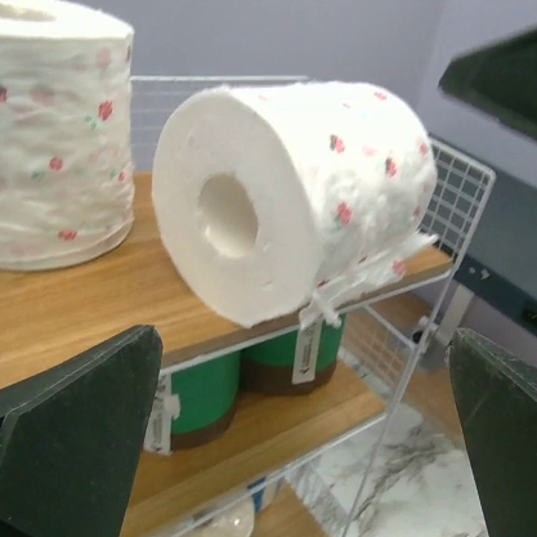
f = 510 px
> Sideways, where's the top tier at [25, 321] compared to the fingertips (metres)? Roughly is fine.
0.13 metres to the left
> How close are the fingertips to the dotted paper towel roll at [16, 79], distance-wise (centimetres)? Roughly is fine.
17 centimetres
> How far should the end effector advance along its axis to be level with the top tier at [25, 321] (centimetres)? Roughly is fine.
5 centimetres
